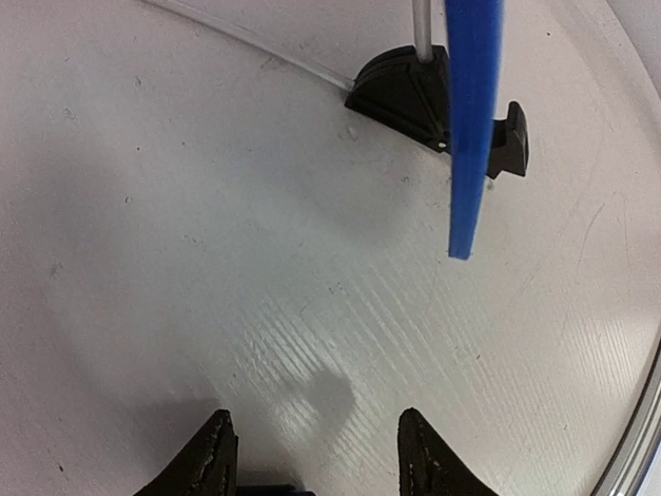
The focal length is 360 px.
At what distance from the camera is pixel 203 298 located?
100 mm

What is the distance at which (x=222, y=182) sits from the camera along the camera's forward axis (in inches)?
4.19

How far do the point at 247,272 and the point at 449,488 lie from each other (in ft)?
0.26

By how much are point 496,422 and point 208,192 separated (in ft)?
0.49

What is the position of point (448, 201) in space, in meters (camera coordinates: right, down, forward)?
(0.048, -0.019, 0.140)

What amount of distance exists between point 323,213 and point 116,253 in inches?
2.61

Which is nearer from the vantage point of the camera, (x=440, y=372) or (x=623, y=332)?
(x=440, y=372)

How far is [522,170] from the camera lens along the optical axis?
0.13 metres

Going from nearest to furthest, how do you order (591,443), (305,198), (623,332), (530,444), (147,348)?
(147,348) < (305,198) < (530,444) < (591,443) < (623,332)

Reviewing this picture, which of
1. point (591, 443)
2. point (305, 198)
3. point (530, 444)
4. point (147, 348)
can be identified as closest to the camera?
point (147, 348)

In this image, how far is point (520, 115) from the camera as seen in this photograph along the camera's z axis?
11.1 cm

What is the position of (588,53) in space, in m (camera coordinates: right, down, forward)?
(0.251, -0.186, 0.249)

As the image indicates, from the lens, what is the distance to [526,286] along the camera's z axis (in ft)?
0.50

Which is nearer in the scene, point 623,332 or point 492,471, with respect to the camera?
point 492,471

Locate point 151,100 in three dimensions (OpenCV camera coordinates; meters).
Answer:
(-0.058, -0.048, 0.100)

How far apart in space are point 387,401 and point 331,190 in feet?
0.25

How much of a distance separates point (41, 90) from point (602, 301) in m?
0.30

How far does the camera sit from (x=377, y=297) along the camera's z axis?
122 mm

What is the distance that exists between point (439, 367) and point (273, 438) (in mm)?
66

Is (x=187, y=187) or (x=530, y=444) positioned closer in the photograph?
(x=187, y=187)

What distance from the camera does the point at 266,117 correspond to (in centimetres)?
11.5

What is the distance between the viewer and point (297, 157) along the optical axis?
11.7 cm

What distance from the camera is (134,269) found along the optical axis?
0.09 m
